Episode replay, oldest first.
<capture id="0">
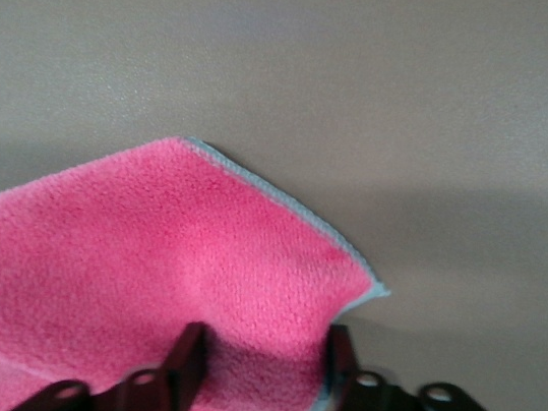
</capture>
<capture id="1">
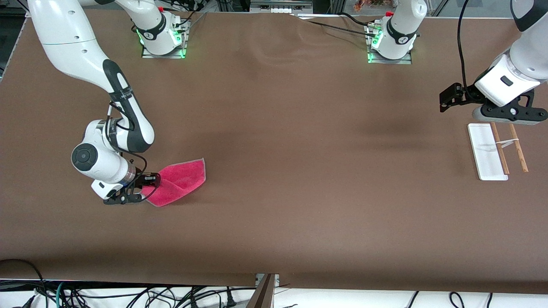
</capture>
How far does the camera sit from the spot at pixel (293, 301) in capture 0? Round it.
14 cm.
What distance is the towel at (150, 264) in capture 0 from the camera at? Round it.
15 cm.
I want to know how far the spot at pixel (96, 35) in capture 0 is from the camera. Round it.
16 cm.
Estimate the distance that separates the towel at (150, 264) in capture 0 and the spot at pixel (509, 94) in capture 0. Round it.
15 cm.
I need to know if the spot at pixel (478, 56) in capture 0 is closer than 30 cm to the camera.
Yes.
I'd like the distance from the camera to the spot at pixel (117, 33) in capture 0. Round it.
16 cm.
